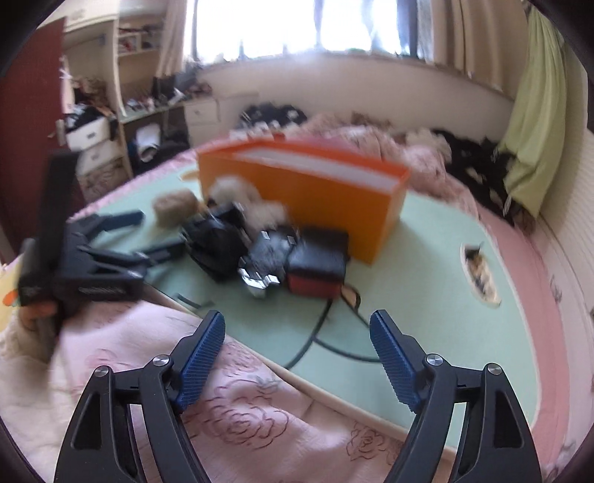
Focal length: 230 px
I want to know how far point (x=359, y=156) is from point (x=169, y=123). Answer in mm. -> approx 2059mm
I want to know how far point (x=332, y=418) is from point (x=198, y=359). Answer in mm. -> approx 77mm
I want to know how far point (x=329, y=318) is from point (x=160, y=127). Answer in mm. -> approx 2240mm
